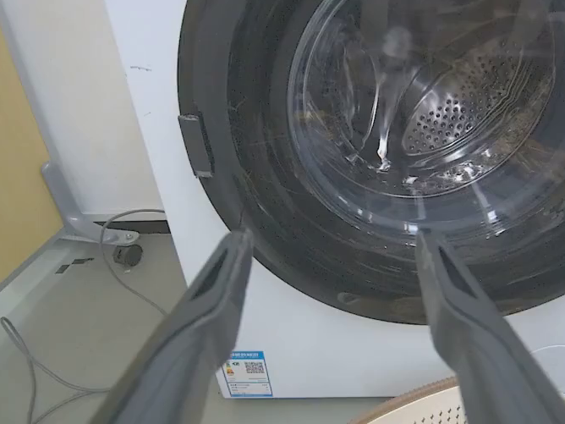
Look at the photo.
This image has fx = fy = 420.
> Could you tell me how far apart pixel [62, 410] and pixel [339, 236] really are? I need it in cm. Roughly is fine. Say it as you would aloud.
Sixty-one centimetres
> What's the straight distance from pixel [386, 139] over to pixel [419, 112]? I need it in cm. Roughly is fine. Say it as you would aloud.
Five centimetres
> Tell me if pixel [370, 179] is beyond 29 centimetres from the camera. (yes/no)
Yes
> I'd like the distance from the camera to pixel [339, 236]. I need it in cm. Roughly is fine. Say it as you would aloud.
Forty-seven centimetres
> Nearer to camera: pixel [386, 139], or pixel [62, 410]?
Pixel [386, 139]
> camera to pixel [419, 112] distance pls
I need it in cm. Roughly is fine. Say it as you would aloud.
Forty-three centimetres
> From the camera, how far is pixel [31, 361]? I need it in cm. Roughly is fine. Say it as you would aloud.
Eighty-six centimetres
